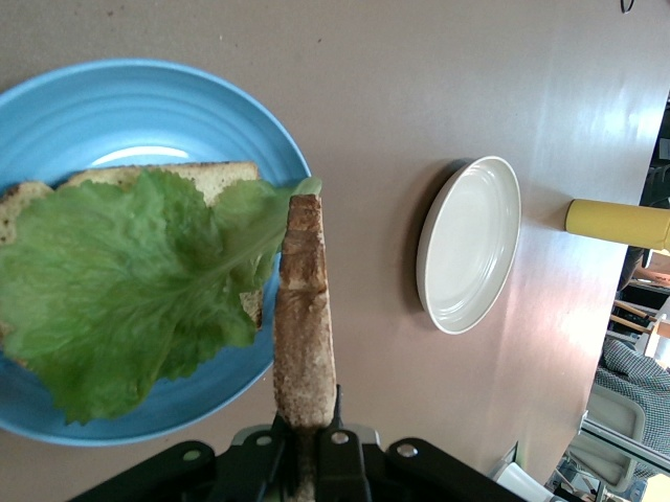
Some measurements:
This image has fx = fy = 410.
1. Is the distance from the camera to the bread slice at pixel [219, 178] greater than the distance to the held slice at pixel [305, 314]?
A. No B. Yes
B. Yes
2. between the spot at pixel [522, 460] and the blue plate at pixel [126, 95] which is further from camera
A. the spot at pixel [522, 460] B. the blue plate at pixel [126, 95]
A. the spot at pixel [522, 460]
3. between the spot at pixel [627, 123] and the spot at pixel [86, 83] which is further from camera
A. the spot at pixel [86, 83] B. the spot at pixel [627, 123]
B. the spot at pixel [627, 123]
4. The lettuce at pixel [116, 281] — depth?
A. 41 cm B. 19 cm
B. 19 cm
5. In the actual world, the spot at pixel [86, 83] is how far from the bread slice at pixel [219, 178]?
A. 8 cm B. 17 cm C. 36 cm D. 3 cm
A. 8 cm
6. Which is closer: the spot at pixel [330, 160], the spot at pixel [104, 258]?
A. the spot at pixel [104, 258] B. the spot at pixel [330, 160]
A. the spot at pixel [104, 258]
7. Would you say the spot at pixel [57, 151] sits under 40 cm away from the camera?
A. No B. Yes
B. Yes
